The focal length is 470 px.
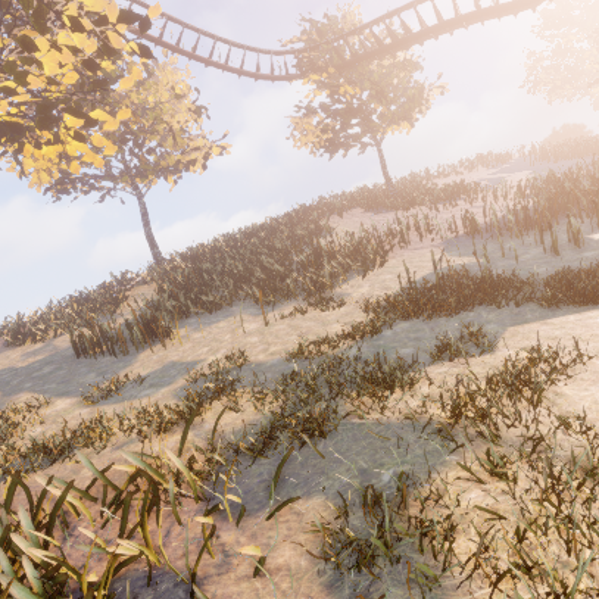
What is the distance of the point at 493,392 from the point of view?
628 cm

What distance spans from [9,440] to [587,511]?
1042 centimetres

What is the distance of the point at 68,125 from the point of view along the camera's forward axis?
16.3 meters

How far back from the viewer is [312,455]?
6.11 metres

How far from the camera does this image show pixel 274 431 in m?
6.80

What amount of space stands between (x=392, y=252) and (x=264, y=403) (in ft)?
37.5

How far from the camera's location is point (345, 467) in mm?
5605

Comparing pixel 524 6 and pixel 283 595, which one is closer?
pixel 283 595

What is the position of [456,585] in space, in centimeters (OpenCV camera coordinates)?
(119, 212, 351)

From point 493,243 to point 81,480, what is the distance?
1317 centimetres

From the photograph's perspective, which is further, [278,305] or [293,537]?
[278,305]

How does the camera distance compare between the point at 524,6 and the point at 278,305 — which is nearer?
the point at 278,305

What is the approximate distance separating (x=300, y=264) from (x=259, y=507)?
14.1 m

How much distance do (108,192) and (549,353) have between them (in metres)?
29.1

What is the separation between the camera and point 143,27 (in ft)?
39.4

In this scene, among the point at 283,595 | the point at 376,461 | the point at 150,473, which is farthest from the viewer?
the point at 150,473

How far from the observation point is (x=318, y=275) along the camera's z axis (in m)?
15.7

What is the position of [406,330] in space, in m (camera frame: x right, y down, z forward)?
(2.34, 0.65, 9.95)

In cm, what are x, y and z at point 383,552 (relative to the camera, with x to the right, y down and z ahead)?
(74, 215, 408)

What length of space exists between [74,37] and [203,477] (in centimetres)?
1169

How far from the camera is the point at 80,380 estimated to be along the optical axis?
1364 cm

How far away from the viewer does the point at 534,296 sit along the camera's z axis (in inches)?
361

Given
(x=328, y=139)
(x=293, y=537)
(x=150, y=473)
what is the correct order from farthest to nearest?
(x=328, y=139), (x=150, y=473), (x=293, y=537)
